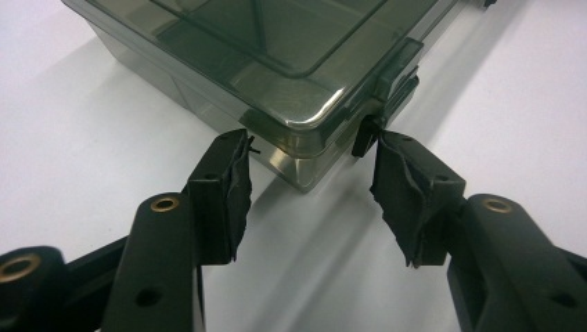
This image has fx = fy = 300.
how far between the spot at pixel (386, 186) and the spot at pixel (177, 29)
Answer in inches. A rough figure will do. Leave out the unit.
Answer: 3
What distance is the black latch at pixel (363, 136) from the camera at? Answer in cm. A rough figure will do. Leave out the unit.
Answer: 10
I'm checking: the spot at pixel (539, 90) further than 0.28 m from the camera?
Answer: No.
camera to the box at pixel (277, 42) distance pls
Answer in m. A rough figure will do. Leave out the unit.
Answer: 0.09
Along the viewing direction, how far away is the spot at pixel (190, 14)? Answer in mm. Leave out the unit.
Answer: 101
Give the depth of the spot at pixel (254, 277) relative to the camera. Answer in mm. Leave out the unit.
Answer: 101
